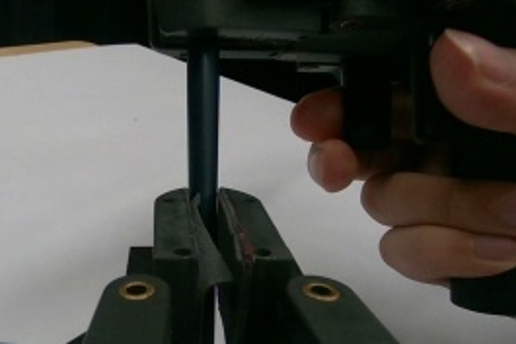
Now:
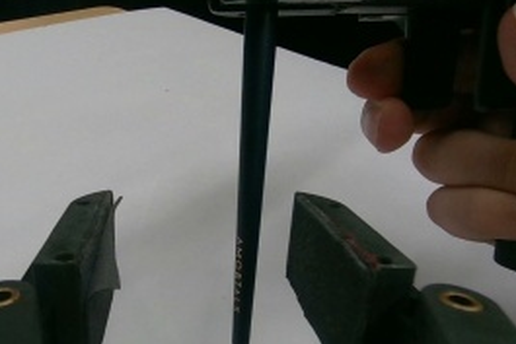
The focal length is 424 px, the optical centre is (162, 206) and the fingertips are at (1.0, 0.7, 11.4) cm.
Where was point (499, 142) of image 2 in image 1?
[439, 181]
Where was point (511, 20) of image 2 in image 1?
[443, 42]
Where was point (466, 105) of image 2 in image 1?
[405, 149]
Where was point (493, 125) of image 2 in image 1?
[431, 166]
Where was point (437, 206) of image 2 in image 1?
[388, 248]
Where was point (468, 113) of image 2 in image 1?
[407, 158]
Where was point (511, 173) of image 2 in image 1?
[454, 209]
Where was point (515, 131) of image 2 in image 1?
[452, 168]
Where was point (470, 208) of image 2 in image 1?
[419, 247]
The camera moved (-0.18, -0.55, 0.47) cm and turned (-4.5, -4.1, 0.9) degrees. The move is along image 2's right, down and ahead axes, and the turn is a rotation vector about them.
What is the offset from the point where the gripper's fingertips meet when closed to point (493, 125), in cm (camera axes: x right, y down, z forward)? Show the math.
In image 1: (431, 166)
Lens distortion: small
With the camera's turn undone = (431, 166) rotated by (4.5, 4.1, -0.9) degrees = (478, 124)
Shift in x = 478 − 493 = -15 px
Pixels from centre = 478 − 162 = 316 px
Depth = (focal length × move right − pixels from centre × move ahead) / shift = (424 × (-0.18) − 316 × 0.47) / (-15) = (-76.32 − 148.52) / (-15) = -224.84 / (-15) = 15.0 cm
Right of the camera ≈ 11.9 cm
Down from the camera ≈ -2.9 cm
From the fingertips = (right, down, depth) − fingertips = (11.9, -2.9, 15.0) − (1.0, 0.7, 11.4) = (10.9, -3.6, 3.6) cm
Would the fingertips close on that exact spot? no
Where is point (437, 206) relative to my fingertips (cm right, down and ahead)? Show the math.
In image 1: (388, 248)
Lens distortion: small
With the camera's turn undone = (388, 248) rotated by (4.5, 4.1, -0.9) degrees = (428, 212)
Shift in x = 428 − 437 = -9 px, too small to triangulate
Depth ≈ 14.8 cm
Right of the camera = (x − centre x) × depth / focal length = (437 − 162) × 14.8 / 424 = 9.6 cm
Down from the camera = (y − centre y) × depth / focal length = (206 − 206) × 14.8 / 424 = 0.0 cm
From the fingertips = (right, down, depth) − fingertips = (9.6, 0.0, 14.8) − (1.0, 0.7, 11.4) = (8.6, -0.7, 3.4) cm
Would the fingertips close on that exact spot? no
